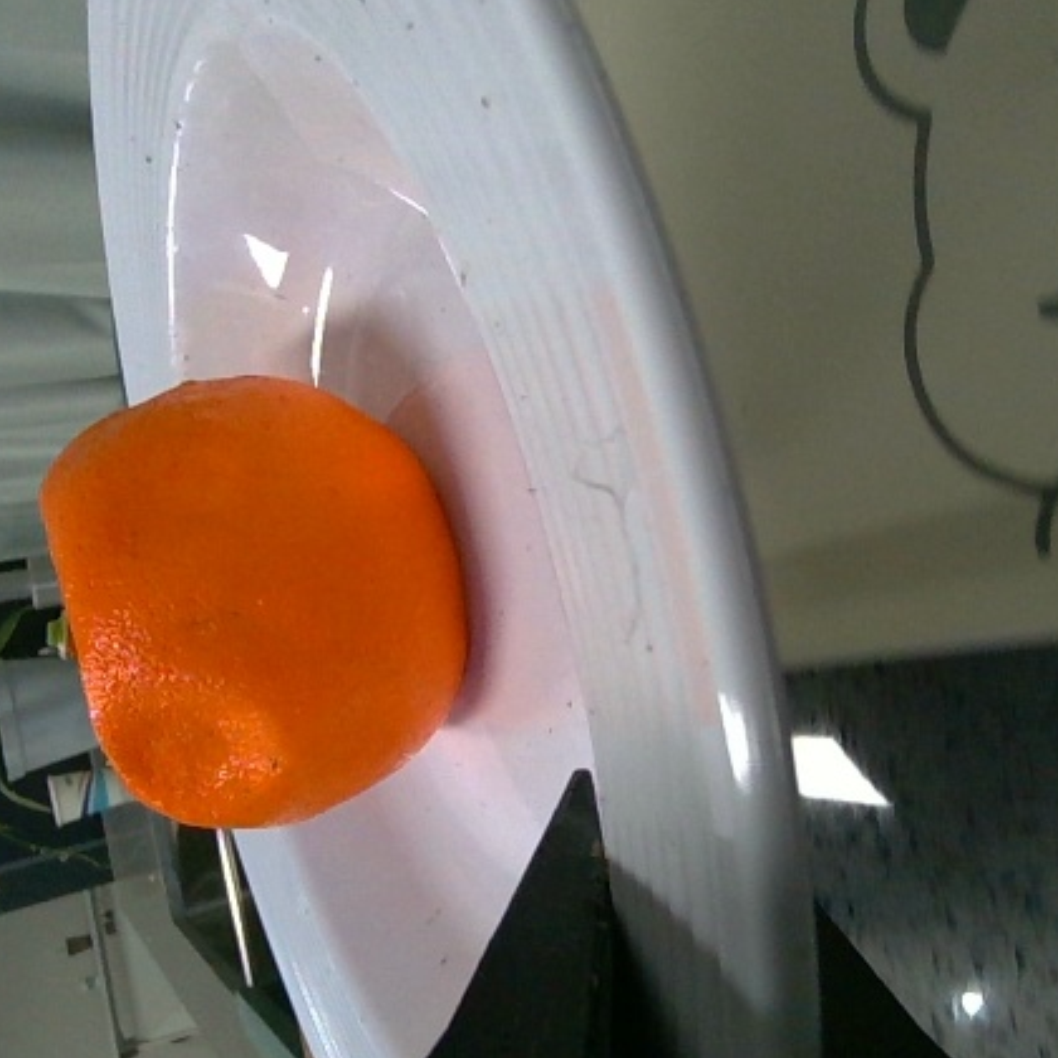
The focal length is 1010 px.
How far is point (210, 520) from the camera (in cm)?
13.7
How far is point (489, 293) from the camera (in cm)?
7.5
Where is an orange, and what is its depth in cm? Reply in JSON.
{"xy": [255, 552], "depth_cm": 13.8}
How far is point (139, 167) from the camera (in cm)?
17.4
